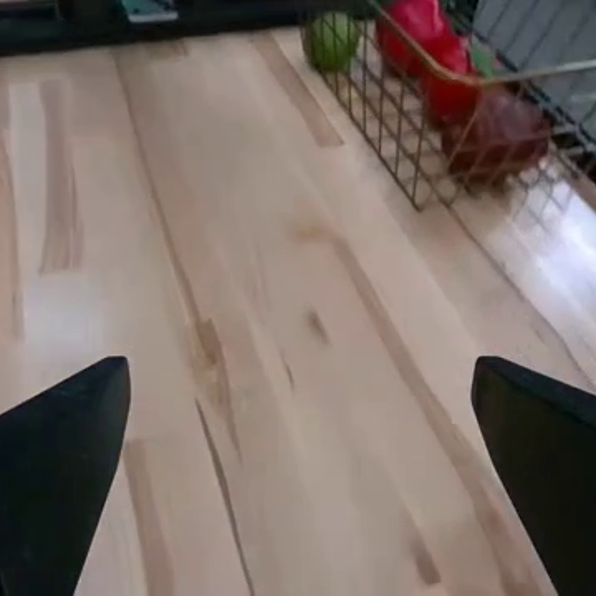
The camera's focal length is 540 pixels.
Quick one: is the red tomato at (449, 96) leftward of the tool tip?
No.
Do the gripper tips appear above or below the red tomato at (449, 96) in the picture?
Below.
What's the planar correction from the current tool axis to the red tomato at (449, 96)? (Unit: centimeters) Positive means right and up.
(13.8, 5.2)
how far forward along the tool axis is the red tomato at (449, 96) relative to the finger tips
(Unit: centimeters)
36.8
